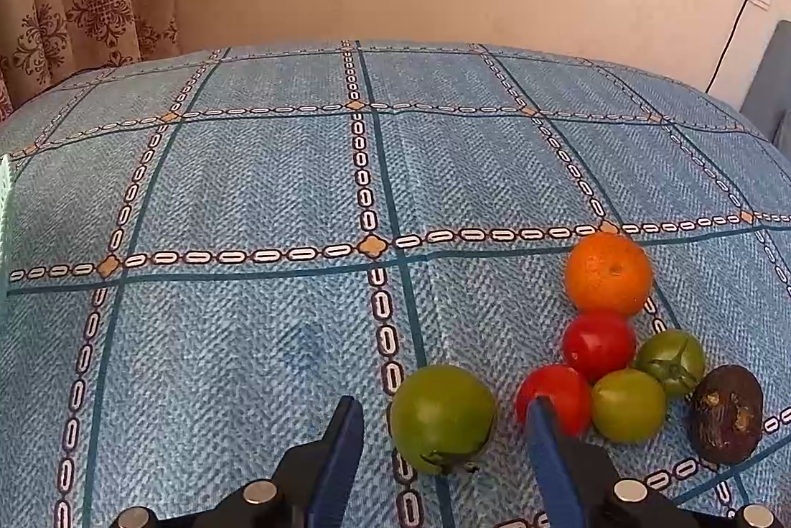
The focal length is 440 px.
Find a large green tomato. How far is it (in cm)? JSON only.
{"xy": [443, 427], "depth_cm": 11.8}
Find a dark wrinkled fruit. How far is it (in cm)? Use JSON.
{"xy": [727, 413], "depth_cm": 14.1}
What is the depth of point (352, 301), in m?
0.176
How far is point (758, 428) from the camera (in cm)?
14.3
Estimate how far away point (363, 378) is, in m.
0.156
